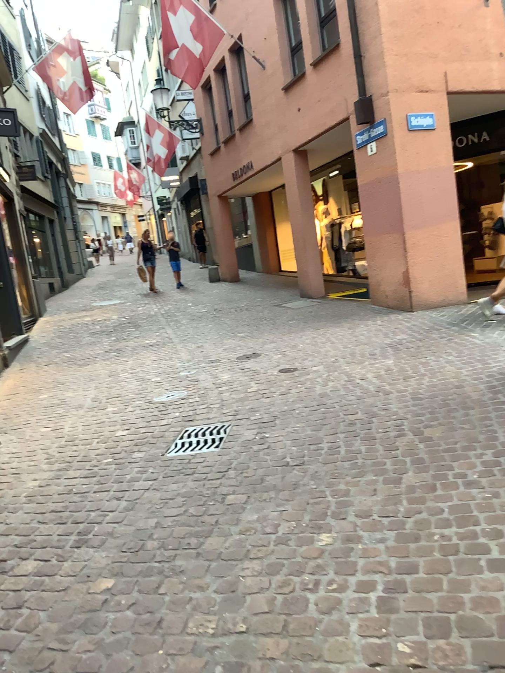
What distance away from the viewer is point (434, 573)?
6.62 ft

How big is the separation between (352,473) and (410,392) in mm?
1400

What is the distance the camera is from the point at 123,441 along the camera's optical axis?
3.98m

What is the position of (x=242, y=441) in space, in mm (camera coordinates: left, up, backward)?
(61, -734, -3654)

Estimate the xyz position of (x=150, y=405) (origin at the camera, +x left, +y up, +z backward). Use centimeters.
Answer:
(87, -65, -480)

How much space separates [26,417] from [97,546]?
2.54 m

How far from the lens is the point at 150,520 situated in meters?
2.78

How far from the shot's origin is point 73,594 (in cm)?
228

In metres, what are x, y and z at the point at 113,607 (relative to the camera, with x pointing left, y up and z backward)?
(0.53, -1.07, -2.16)

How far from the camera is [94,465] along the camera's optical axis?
3.61m

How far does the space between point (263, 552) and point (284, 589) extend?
27 centimetres

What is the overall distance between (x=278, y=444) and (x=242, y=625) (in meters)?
1.62

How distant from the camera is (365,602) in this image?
1.93 m

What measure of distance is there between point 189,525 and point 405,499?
1.01 meters

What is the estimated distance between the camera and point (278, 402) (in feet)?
14.4

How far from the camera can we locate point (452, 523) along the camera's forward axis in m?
2.31

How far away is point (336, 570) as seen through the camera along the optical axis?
2.13m
